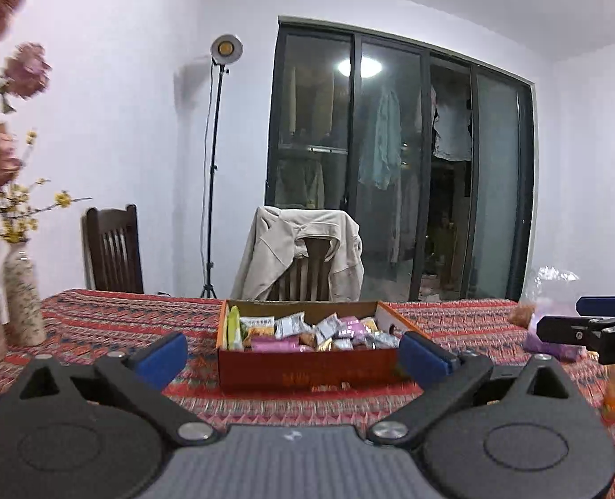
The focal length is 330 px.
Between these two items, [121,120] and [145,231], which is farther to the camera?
[145,231]

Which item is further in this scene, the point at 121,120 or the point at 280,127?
the point at 280,127

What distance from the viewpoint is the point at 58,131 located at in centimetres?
64.6

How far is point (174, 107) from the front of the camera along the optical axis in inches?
67.73

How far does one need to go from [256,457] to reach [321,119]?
2.493 meters

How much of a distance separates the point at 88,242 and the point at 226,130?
4.400 ft

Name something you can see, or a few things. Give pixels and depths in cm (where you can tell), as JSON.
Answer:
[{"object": "shallow red-brown cardboard box", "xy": [310, 372], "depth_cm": 44.9}, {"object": "light stand", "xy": [212, 179]}]

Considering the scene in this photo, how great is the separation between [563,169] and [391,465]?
133.84 inches

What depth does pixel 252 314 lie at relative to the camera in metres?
0.638

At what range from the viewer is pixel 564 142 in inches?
91.95

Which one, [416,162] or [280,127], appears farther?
[416,162]

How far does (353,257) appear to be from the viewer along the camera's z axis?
151.2 cm

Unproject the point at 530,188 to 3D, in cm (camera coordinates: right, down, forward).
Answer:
(198.5, -54.5, 243.3)

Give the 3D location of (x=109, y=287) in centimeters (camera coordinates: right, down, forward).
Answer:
(-65.9, 12.7, 96.5)

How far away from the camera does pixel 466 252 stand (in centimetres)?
249.5

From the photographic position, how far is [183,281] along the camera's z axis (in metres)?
2.041

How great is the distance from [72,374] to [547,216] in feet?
10.505

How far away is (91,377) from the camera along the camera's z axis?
73 mm
